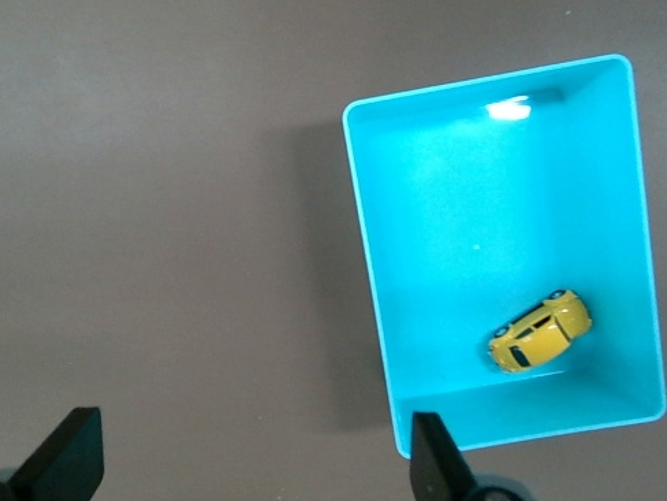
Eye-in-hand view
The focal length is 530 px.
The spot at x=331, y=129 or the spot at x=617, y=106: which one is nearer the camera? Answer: the spot at x=617, y=106
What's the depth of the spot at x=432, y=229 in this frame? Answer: 555 mm
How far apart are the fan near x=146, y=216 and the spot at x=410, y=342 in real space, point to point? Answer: not visible
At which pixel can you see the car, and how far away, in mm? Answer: x=539, y=329, 539 mm
